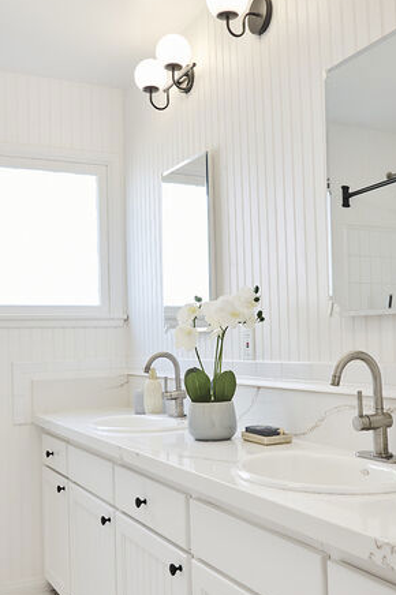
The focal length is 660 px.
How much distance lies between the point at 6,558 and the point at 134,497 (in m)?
1.39

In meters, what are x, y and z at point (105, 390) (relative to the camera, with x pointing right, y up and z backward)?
(-0.46, -0.46, -3.24)

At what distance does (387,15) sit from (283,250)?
2.38ft

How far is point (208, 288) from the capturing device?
2.50m

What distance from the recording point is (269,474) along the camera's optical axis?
1652 millimetres

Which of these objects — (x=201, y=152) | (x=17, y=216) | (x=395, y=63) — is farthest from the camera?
(x=17, y=216)

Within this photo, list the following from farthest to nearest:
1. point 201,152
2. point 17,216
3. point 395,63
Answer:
point 17,216 → point 201,152 → point 395,63

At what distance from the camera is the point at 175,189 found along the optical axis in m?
2.79

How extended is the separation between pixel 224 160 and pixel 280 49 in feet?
1.51

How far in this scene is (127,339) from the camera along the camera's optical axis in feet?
10.9

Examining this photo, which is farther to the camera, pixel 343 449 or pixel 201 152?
pixel 201 152

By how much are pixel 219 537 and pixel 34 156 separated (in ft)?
7.38

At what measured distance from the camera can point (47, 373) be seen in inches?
123

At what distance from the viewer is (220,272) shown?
8.04ft

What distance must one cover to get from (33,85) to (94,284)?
3.29ft

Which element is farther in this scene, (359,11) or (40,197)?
(40,197)

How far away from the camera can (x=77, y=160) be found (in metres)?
3.27

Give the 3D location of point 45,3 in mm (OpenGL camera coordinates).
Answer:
(-579, 1119, -2520)

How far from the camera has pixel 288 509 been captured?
1191 mm

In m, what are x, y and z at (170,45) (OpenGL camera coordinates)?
(-0.11, 0.96, -2.53)

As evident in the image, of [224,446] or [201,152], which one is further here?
[201,152]

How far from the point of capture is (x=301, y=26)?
200 centimetres

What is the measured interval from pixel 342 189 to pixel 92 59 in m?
1.69
